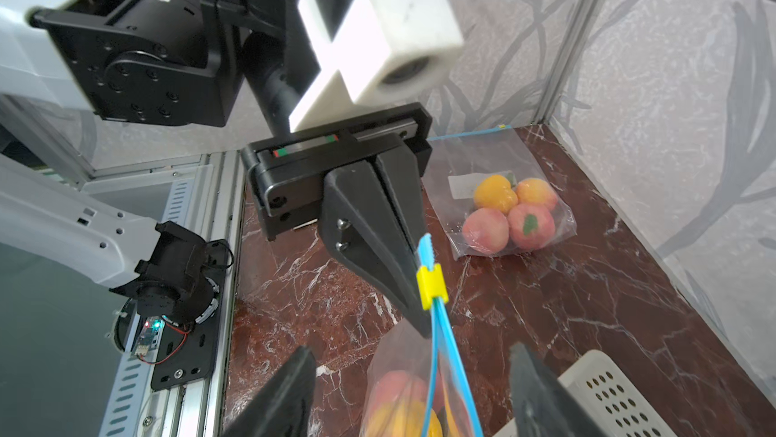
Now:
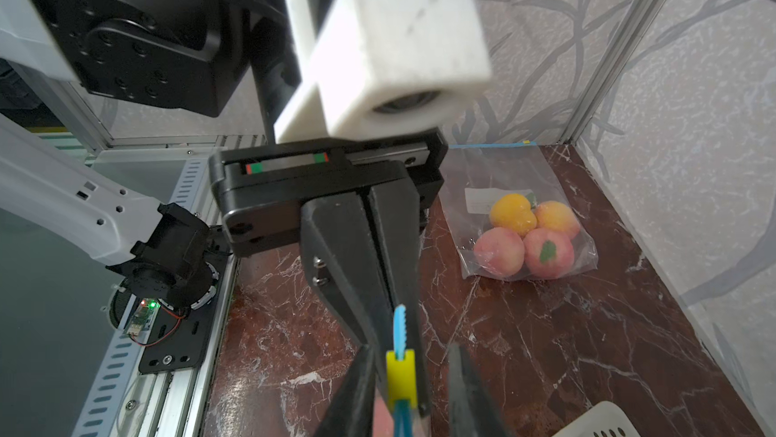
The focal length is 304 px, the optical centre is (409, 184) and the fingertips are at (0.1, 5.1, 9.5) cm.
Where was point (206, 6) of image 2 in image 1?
[206, 29]
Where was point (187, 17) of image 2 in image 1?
[190, 42]
